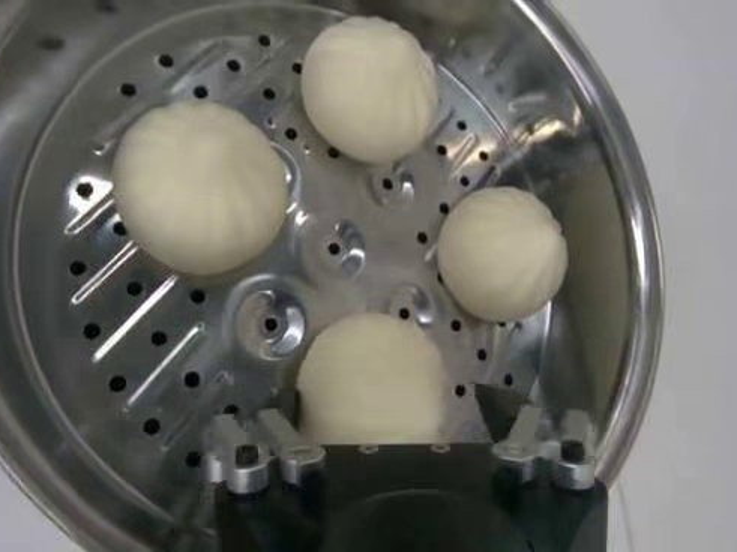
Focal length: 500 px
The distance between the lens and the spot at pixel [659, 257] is 24.0 centimetres.
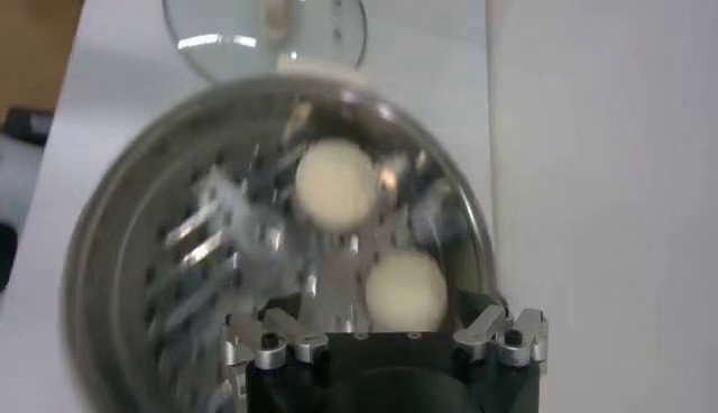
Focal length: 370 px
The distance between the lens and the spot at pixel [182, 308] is 28.7 centimetres.
